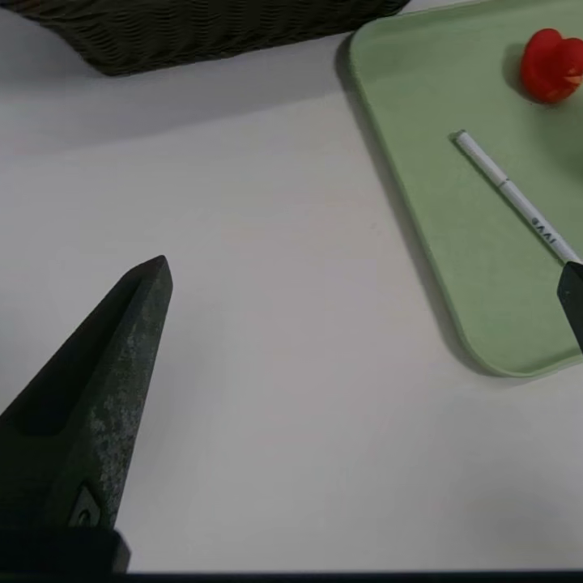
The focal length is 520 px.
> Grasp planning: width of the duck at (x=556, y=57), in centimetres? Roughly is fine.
4 cm, roughly.
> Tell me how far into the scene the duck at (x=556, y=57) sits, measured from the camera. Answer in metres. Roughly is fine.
Maybe 0.35 m.
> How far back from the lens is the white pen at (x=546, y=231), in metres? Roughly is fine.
Approximately 0.34 m.
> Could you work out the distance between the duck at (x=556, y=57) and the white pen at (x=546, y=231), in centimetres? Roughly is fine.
Estimated: 12 cm.
